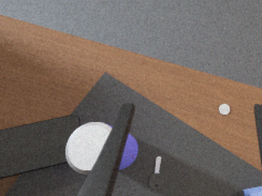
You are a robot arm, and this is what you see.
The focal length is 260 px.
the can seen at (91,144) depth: 0.30 m
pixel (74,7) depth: 1.40 m
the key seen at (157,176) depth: 0.41 m
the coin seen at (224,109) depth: 0.41 m
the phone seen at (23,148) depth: 0.45 m
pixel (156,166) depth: 0.41 m
